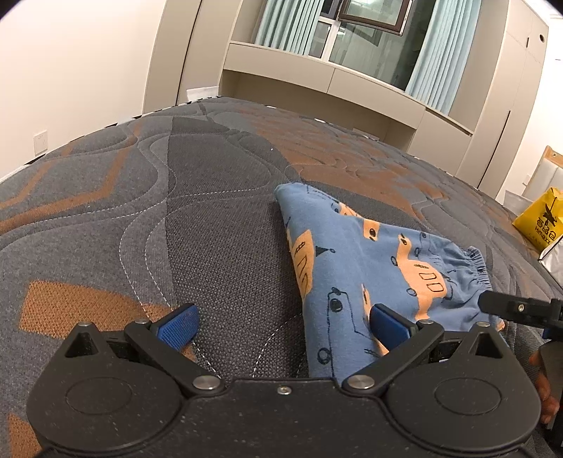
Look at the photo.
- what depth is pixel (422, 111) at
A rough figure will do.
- 148 cm
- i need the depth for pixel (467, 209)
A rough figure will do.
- 66 cm
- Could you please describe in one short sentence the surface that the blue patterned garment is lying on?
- It is lying on a bed with a dark grey and brown quilted cover.
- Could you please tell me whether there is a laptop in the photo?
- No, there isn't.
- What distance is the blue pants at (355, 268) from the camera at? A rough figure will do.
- 16 cm
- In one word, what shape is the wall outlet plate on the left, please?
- Rectangular
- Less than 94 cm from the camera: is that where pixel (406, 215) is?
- yes
